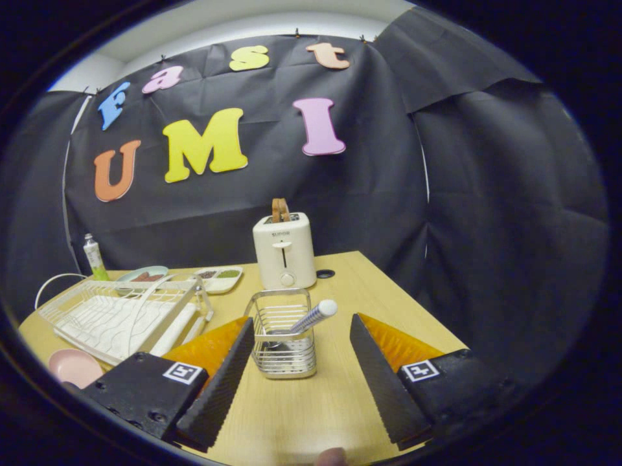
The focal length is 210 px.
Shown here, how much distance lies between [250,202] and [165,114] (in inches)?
21.74

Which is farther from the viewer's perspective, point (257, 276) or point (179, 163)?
point (179, 163)

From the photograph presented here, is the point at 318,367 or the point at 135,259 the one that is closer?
the point at 318,367

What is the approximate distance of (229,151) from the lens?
59.6cm

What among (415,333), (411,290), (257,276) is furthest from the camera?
(411,290)

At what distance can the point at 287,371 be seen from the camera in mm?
181

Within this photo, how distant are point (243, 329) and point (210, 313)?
0.869 ft

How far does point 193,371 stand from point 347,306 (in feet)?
1.037

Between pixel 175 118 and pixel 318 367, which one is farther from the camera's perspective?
pixel 175 118

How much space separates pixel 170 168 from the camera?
1.870 feet

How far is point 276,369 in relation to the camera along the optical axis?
0.180 metres

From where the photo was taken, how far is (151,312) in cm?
29.0

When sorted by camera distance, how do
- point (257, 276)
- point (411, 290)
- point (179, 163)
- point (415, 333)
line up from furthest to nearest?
point (411, 290), point (179, 163), point (257, 276), point (415, 333)

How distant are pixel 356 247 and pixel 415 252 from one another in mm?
260

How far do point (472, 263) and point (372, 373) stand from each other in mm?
662

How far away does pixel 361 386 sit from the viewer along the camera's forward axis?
163 millimetres

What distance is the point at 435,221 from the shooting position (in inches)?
27.02

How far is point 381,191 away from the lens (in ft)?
2.259

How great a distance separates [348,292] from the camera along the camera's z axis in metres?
0.391

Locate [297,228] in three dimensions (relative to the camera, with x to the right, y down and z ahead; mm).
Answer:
(-26, -9, 396)

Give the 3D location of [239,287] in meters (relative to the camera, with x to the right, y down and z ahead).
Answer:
(-0.163, 0.143, 0.443)

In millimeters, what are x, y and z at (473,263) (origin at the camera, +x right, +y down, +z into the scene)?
(532, 109, 519)

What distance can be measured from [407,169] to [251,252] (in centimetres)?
64.8
